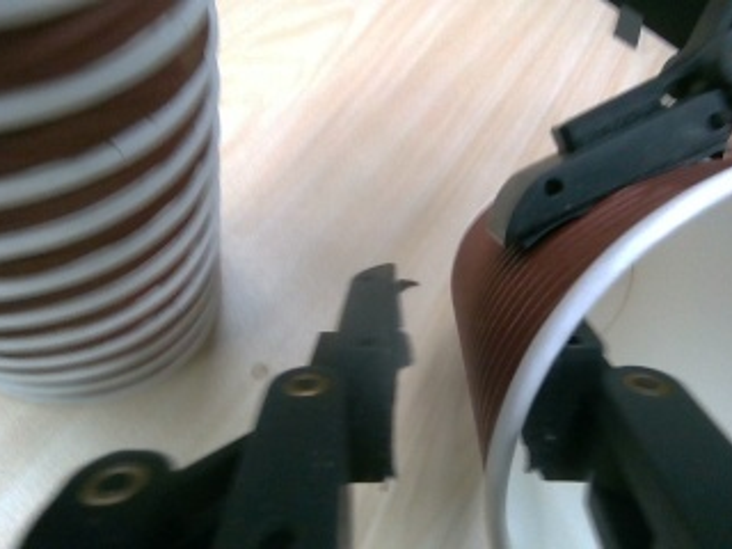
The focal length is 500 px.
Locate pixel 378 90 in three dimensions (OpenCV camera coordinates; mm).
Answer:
(7, -101, 272)

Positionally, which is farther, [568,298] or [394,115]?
[394,115]

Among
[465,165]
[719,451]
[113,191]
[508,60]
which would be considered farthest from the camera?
[508,60]

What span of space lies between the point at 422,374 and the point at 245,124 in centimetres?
14.2

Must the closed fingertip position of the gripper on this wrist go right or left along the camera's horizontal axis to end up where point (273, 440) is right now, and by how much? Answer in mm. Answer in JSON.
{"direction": "left", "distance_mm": 29}

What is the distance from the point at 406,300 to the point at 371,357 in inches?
5.49

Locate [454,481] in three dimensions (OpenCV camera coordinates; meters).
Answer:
(0.034, 0.080, 0.188)

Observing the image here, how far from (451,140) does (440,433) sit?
15.6 cm

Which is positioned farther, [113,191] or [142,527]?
[113,191]

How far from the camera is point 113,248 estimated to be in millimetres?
102

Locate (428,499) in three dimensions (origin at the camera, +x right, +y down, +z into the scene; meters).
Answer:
(0.024, 0.084, 0.183)

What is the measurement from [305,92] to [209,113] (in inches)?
6.45

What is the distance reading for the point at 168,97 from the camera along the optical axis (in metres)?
0.084

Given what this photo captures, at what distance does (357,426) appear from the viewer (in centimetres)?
7.9

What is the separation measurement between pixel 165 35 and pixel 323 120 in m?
0.184

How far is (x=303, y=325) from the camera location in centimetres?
20.2

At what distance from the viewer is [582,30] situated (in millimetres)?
353

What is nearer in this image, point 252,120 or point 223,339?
point 223,339

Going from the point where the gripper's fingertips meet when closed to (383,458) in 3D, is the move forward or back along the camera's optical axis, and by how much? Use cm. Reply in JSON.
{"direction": "back", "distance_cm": 3.4}

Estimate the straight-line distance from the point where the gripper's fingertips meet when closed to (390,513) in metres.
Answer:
0.103

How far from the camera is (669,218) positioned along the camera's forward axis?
8.0cm

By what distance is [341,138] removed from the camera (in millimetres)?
250

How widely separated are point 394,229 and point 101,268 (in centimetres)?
14.6

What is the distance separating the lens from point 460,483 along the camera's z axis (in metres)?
0.188

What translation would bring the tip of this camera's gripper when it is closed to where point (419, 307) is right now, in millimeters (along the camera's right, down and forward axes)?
(6, 7, 106)

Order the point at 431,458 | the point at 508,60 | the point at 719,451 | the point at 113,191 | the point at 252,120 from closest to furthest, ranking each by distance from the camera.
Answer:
the point at 719,451 → the point at 113,191 → the point at 431,458 → the point at 252,120 → the point at 508,60

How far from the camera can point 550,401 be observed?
7.6 cm
